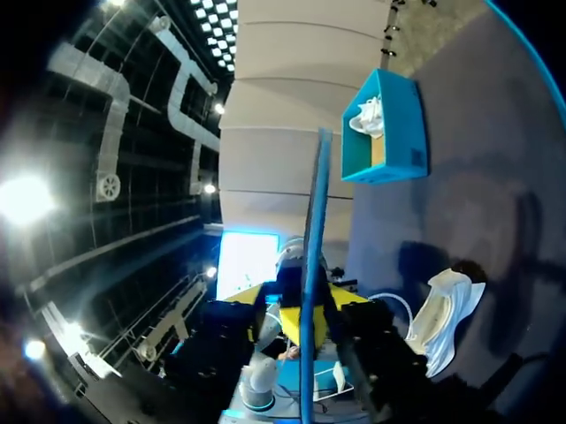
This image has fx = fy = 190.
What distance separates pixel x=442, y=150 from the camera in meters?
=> 0.32m.
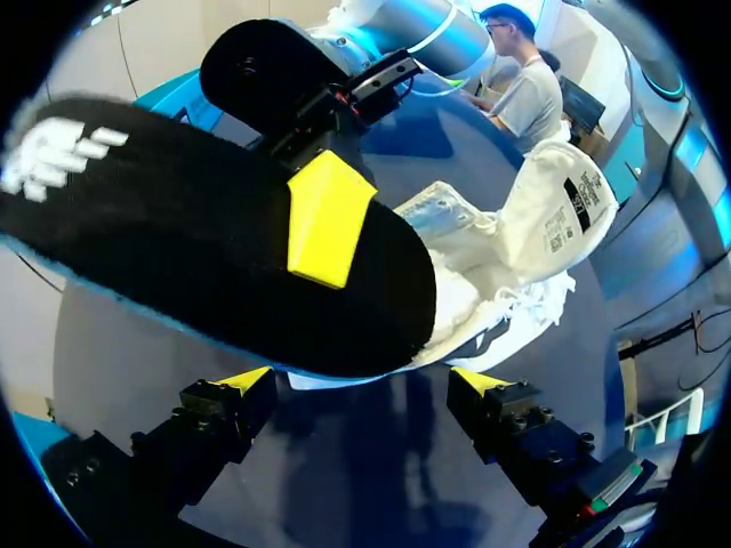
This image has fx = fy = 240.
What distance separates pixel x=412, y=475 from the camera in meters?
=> 0.15m.
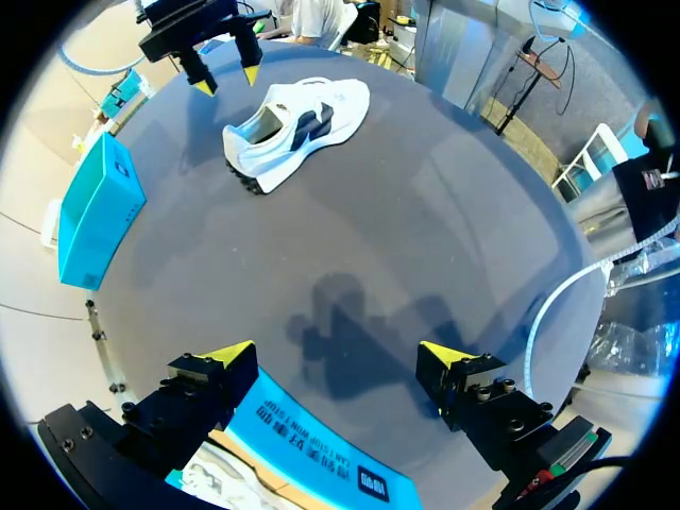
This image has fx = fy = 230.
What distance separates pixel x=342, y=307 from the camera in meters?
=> 0.30m.
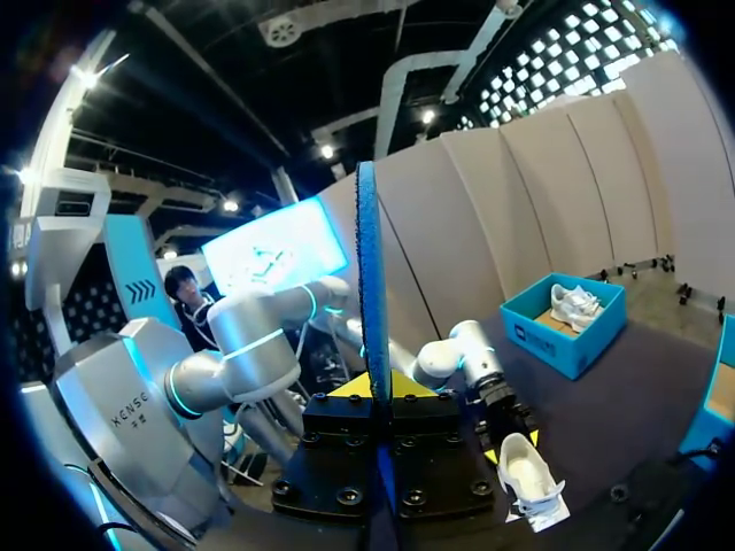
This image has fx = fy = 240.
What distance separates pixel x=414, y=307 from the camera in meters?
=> 2.11m.
